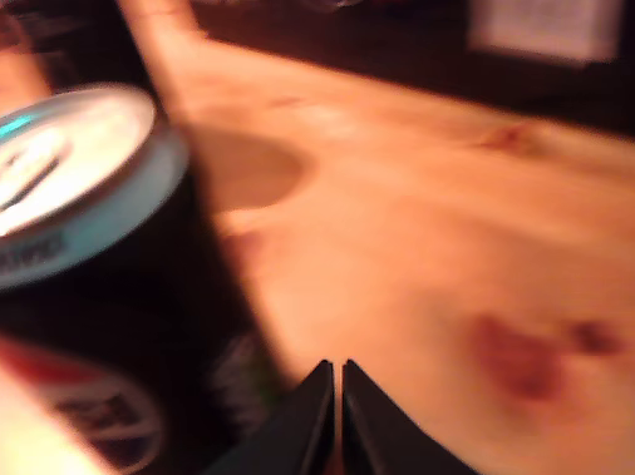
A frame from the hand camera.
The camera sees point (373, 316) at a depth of 21.8 cm.
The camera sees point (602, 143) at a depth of 27.1 cm.
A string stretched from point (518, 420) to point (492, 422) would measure 0.8 cm.
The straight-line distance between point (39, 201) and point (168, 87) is 33.5 cm.
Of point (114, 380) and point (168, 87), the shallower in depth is point (114, 380).
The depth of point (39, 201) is 11.2 cm.
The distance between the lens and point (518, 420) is 17.4 cm.
